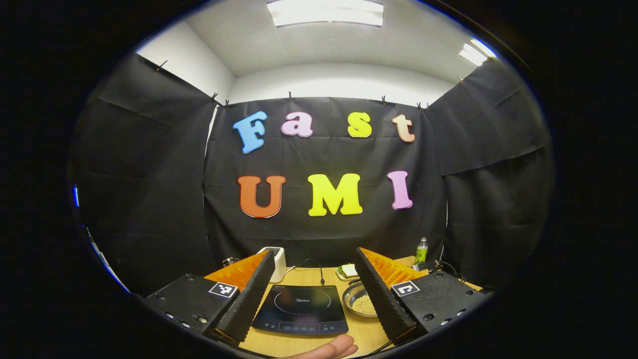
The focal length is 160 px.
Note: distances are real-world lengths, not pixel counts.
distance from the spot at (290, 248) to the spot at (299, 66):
259.1 centimeters
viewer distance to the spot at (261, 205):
94.0 centimeters
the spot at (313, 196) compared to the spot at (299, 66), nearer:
The spot at (313, 196)
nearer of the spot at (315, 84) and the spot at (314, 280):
The spot at (314, 280)
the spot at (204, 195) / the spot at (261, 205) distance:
42.2 centimeters
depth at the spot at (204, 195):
87.7 centimeters
